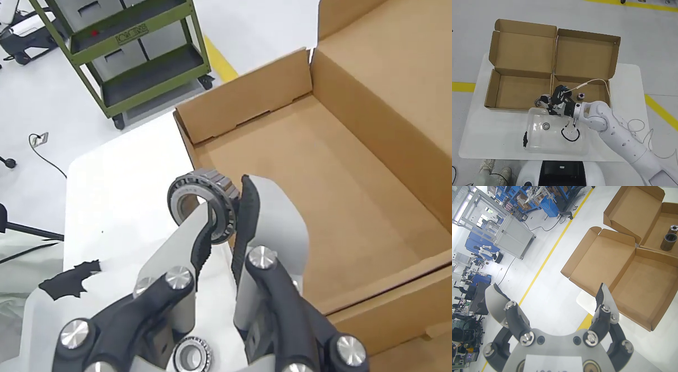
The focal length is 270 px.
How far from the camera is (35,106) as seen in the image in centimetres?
206.0

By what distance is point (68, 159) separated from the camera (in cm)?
152.2

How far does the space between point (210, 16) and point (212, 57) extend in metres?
0.659

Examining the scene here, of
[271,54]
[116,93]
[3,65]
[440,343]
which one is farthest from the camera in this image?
[3,65]

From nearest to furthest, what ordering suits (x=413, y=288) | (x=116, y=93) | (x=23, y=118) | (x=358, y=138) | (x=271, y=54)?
(x=413, y=288) → (x=358, y=138) → (x=116, y=93) → (x=271, y=54) → (x=23, y=118)

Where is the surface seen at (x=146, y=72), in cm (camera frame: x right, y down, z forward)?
(-48.7, -68.0, 160.2)

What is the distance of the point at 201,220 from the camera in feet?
0.369

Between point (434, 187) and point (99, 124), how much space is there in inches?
69.72

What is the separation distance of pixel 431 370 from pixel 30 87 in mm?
3046

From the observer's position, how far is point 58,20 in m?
1.283

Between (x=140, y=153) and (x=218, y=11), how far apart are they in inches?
87.92

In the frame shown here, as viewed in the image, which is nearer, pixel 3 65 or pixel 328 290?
pixel 328 290

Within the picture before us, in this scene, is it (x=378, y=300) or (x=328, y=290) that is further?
(x=328, y=290)

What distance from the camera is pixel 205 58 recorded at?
4.781ft

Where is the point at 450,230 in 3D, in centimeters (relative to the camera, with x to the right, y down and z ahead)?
(21.4, 4.2, 25.3)

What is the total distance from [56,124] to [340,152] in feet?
6.601

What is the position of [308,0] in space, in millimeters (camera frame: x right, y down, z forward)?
(602, -1366, 2007)

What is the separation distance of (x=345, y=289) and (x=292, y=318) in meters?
0.216

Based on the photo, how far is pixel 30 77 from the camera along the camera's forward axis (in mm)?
2472

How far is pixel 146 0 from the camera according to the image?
1443 mm

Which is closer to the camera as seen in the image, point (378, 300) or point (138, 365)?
point (138, 365)

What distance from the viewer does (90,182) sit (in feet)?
1.468

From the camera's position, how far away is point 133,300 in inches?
2.95
